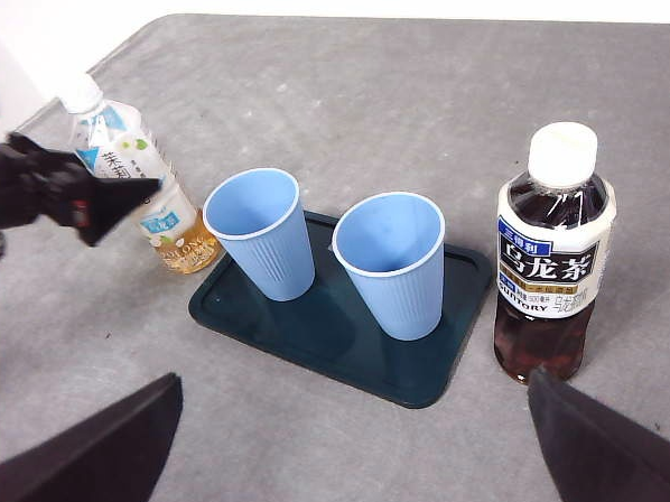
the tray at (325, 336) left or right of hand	left
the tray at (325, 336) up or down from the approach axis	down
